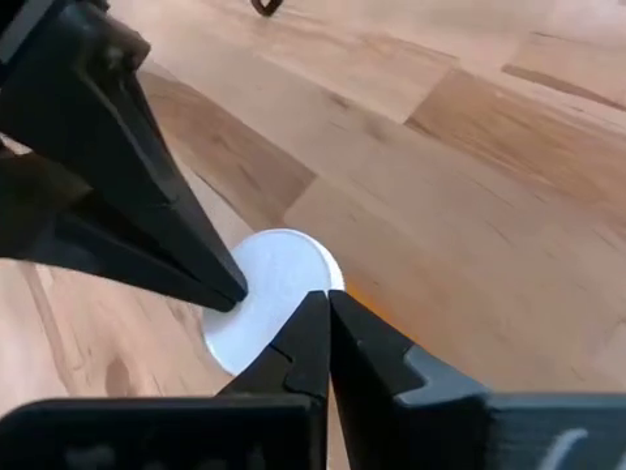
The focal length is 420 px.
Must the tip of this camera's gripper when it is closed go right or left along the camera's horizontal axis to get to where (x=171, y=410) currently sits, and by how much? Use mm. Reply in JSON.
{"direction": "left", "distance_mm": 17}

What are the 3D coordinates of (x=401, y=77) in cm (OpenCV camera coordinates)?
(4.5, -8.1, 22.0)

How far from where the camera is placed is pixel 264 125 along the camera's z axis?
250 mm

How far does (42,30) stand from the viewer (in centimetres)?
9.0

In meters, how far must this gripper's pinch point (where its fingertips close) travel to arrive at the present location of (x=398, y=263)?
0.077

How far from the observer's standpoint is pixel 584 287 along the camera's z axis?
0.484ft

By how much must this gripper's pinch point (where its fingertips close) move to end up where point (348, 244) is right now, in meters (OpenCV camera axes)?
(0.011, -0.014, 0.084)

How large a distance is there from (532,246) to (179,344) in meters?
0.165

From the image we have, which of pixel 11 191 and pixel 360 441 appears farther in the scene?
pixel 11 191

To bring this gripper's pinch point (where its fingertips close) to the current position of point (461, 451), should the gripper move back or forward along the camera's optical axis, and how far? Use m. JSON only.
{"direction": "back", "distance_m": 0.069}

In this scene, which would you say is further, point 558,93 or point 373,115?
point 373,115

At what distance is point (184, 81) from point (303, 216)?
168mm

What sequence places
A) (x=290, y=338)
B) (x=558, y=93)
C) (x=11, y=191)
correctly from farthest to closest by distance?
1. (x=558, y=93)
2. (x=11, y=191)
3. (x=290, y=338)

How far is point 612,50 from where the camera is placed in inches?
7.01

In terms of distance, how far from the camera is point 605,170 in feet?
0.526

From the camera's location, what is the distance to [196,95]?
29.4 centimetres

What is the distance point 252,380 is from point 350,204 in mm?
147

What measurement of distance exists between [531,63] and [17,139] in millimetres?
199

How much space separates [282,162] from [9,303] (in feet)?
0.747

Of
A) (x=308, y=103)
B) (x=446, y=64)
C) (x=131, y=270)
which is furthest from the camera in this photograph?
(x=308, y=103)

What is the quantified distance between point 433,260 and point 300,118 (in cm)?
11.5

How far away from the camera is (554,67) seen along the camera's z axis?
0.610 ft

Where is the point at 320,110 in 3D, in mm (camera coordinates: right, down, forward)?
(4, -69, 235)

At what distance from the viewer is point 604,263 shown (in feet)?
0.486

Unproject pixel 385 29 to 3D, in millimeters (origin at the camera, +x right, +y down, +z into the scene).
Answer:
(40, -115, 239)

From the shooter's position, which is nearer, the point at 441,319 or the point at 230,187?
the point at 441,319

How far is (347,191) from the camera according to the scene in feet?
0.672
